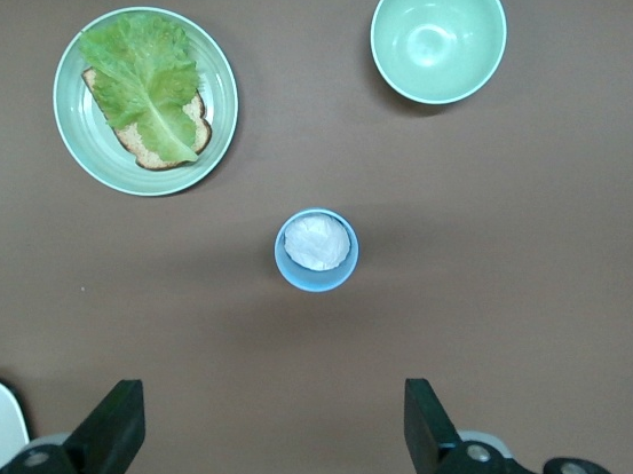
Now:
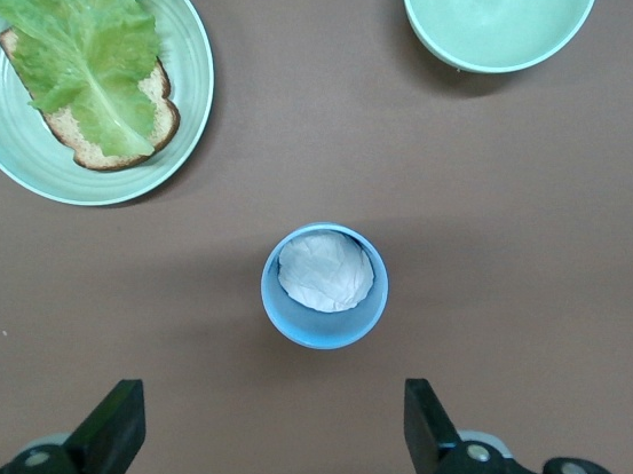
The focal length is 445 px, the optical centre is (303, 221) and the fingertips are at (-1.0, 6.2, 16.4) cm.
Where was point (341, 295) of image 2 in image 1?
[328, 259]
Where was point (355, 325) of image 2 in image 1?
[338, 278]
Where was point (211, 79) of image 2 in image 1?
[235, 104]
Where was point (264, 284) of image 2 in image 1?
[277, 249]
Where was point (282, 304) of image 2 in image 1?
[288, 265]
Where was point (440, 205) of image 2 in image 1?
[400, 195]
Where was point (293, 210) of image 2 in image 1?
[294, 198]
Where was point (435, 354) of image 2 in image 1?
[402, 308]
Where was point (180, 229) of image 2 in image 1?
[212, 213]
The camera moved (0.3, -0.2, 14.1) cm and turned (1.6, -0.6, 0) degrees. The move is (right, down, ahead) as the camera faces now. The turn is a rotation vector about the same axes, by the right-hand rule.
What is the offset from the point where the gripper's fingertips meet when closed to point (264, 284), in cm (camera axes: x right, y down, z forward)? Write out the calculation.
Same point in image 1: (277, 249)
Lens distortion: small
Without the rotation = (277, 249) rotated by (-1.6, 0.6, 0) degrees = (282, 261)
Disparity in y = 261 - 284 = -23 px
Pixels from centre = 261 - 221 = 40 px
Depth = (focal length * move down - pixels from centre * move ahead) / disparity = (445 * (-0.2) - 40 * 14.1) / (-23) = (-89 - 564) / (-23) = -653 / (-23) = 28.4 cm
Right of the camera = (x - centre x) * depth / focal length = (264 - 303) * 28.4 / 445 = -2.5 cm
Down from the camera = (y - centre y) * depth / focal length = (284 - 221) * 28.4 / 445 = 4.0 cm
Offset = (right, down, depth) - fingertips = (-2.5, 4.0, 28.4) - (-1.0, 6.2, 16.4) = (-1.5, -2.2, 12.0) cm
Between the fingers? no
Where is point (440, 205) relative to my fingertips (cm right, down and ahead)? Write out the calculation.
Same point in image 1: (400, 195)
Lens distortion: small
Without the rotation = (400, 195) rotated by (-1.6, 0.6, 0) degrees = (405, 207)
Disparity in x = 405 - 440 = -35 px
Pixels from centre = 405 - 303 = 102 px
Depth = (focal length * move right - pixels from centre * move ahead) / disparity = (445 * 0.3 - 102 * 14.1) / (-35) = (133.5 - 1438.2) / (-35) = -1304.7 / (-35) = 37.3 cm
Right of the camera = (x - centre x) * depth / focal length = (440 - 303) * 37.3 / 445 = 11.5 cm
Down from the camera = (y - centre y) * depth / focal length = (205 - 221) * 37.3 / 445 = -1.3 cm
Offset = (right, down, depth) - fingertips = (11.5, -1.3, 37.3) - (-1.0, 6.2, 16.4) = (12.5, -7.5, 20.9) cm
Between the fingers? no
